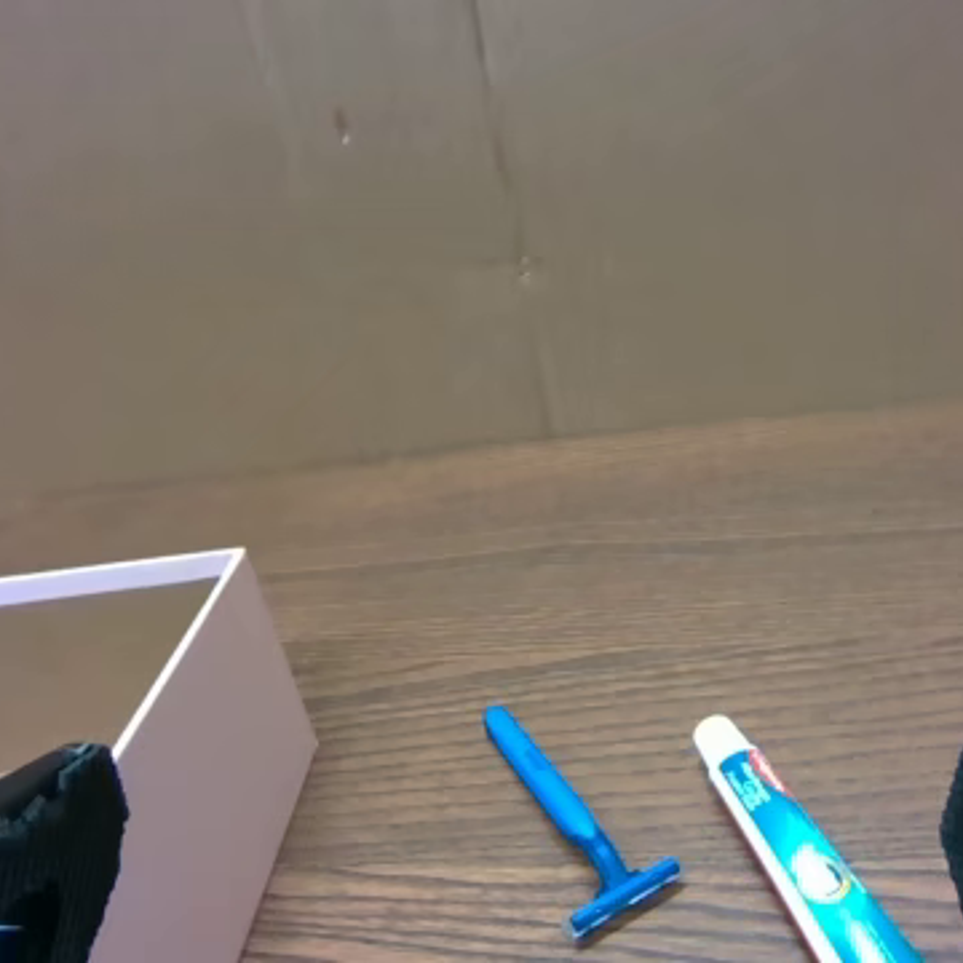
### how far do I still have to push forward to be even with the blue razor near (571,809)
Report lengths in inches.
around 6.3 inches

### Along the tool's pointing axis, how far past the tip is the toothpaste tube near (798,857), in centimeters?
around 12.5 centimeters

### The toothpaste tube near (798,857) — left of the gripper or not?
no

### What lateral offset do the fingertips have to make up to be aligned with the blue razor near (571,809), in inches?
right by 0.6 inches

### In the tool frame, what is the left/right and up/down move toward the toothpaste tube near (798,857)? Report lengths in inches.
right by 3.4 inches; down by 5.8 inches

